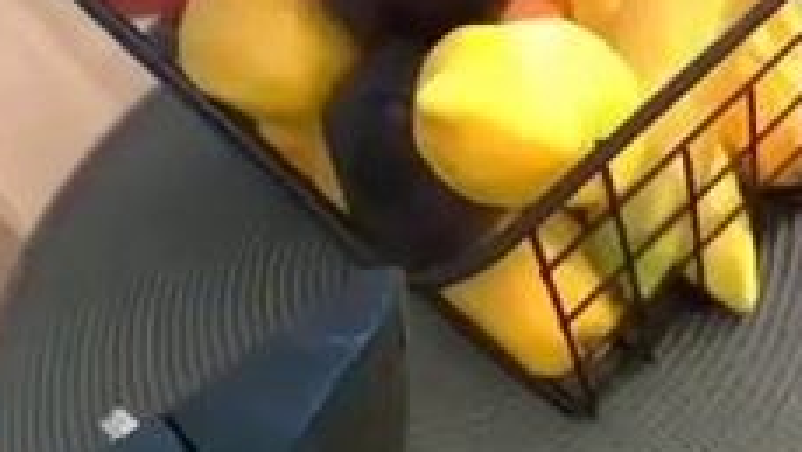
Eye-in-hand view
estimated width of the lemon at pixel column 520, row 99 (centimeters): 5.1
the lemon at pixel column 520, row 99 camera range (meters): 0.271
